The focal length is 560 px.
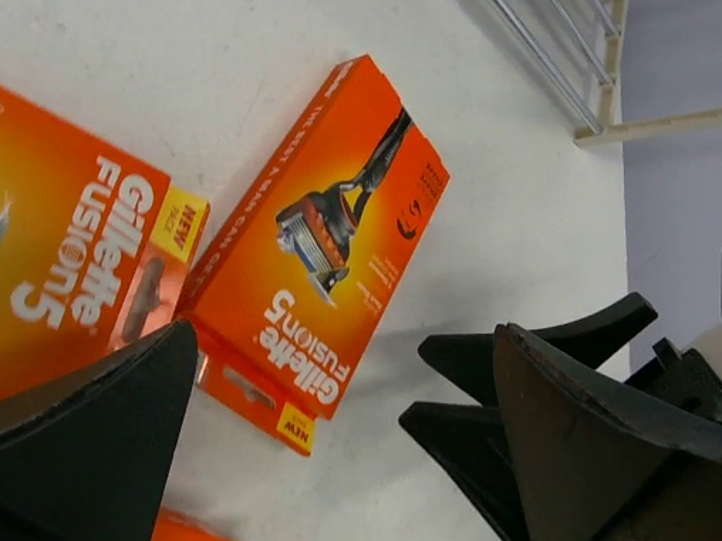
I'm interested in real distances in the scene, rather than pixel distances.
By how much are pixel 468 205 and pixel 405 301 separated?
10.2 centimetres

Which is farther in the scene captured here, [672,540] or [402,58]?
[402,58]

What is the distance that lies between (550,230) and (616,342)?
253 millimetres

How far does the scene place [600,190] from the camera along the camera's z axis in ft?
1.99

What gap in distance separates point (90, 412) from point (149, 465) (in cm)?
3.0

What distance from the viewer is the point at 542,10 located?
1.658 feet

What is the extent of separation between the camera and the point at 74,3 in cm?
22.0

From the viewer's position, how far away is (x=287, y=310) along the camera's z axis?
0.27 meters

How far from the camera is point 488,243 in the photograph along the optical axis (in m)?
0.44

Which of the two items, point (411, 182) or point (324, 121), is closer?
point (324, 121)

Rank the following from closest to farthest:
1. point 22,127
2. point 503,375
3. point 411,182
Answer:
1. point 503,375
2. point 22,127
3. point 411,182

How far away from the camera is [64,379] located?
0.331 feet

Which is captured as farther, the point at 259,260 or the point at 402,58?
the point at 402,58

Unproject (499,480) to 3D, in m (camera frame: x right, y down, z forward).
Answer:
(0.058, 0.088, 0.233)

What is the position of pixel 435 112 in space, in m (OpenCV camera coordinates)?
(0.053, -0.111, 0.392)

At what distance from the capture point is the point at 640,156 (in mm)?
704

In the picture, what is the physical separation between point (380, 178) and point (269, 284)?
0.10 m

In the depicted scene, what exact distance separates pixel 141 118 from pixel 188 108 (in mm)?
24

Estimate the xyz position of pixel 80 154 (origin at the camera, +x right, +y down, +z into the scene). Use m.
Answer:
(-0.101, -0.042, 0.200)

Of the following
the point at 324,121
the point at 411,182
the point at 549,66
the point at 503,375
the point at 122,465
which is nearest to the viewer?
the point at 122,465

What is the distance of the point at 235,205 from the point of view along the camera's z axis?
0.900 feet

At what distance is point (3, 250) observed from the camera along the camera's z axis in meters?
0.18

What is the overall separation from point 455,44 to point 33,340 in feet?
1.12
